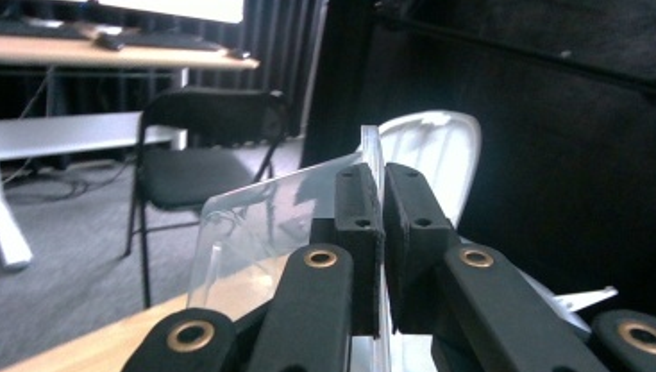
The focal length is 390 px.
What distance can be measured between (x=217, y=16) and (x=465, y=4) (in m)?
1.131

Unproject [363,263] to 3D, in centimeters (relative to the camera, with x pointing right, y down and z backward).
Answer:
(0.8, 1.6, -8.2)

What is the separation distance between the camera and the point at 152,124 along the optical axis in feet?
3.381

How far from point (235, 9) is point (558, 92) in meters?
1.448

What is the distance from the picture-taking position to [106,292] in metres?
1.362

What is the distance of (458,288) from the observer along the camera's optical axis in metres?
0.067

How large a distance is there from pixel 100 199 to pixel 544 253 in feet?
6.233

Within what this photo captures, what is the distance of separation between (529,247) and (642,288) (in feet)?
1.056

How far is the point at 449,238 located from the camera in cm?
7.8

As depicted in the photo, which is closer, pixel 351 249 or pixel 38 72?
pixel 351 249

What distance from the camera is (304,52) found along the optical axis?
2.634m

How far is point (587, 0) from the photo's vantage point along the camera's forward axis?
42.53 inches

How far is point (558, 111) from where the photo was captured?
1.191 meters

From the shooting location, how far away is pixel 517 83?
1254 millimetres

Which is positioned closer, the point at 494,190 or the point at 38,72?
the point at 494,190

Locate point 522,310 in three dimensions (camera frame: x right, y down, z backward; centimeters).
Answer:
(3.1, 1.9, -6.0)

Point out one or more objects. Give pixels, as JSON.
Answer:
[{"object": "clear plastic container", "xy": [256, 229]}]

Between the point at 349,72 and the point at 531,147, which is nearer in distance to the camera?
the point at 531,147
